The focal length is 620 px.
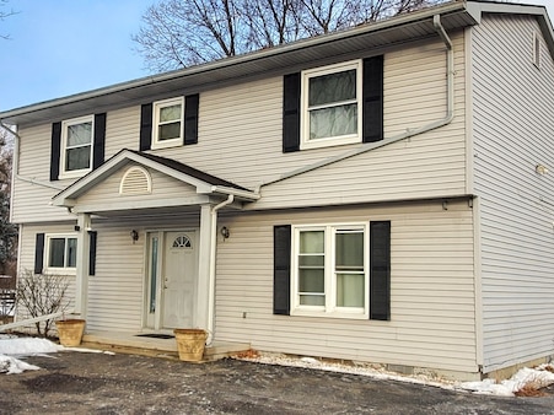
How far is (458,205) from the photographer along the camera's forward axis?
8612 mm

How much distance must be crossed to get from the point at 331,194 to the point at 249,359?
2986 millimetres

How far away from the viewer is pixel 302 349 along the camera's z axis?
386 inches

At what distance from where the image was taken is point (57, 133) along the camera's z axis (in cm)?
1391

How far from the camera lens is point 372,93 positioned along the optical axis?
9.38 meters

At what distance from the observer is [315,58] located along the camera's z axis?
9990 millimetres

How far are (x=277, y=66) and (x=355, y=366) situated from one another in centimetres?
507

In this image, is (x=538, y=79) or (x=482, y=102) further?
(x=538, y=79)

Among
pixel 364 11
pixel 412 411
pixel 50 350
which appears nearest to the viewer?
pixel 412 411

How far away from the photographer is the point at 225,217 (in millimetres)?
11037

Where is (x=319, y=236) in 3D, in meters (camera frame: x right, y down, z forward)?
(0.70, 0.47, 9.95)

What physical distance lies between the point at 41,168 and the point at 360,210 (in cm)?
814

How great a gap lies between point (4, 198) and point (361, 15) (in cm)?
2042

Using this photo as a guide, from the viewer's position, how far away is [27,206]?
1425cm

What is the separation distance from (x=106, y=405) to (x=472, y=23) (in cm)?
681

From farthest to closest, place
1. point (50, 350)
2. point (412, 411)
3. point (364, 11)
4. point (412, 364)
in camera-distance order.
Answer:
point (364, 11)
point (50, 350)
point (412, 364)
point (412, 411)

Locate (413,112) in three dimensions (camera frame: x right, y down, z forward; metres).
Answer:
(2.00, -1.40, 8.97)

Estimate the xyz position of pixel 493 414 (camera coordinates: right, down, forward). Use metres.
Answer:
(2.33, 2.23, 6.54)

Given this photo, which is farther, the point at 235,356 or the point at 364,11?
the point at 364,11

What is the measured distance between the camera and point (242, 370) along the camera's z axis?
8.93 meters

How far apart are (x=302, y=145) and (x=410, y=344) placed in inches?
140

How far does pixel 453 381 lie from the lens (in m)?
8.28

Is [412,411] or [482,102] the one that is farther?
[482,102]
